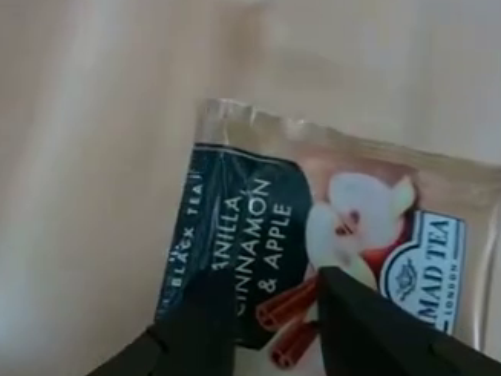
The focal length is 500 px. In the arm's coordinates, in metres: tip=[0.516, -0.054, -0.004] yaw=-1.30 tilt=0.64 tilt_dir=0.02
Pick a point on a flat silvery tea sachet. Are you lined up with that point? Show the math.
Flat silvery tea sachet: pixel (360, 215)
Where the gripper would land if lowered vertically: (278, 294)
Error right in the image ≈ 0.013 m
Error up in the image ≈ 0.014 m
Image right, in the arm's axes = (cos(yaw), sin(yaw)) = (cos(-1.30), sin(-1.30)) = (0.267, -0.964)
Image up, in the arm's axes = (-sin(yaw), cos(yaw)) = (0.964, 0.267)
Move = error right × image right + error up × image up = 0.013 × (0.267, -0.964) + 0.014 × (0.964, 0.267) = (0.017, -0.009) m
New position = tip + move = (0.516, -0.054) + (0.017, -0.009) = (0.533, -0.063) m
Distance to move = √(0.017² + (-0.009)²) = 0.019 m
Lined up (within 0.02 m)? 0.019 < 0.02, so yes
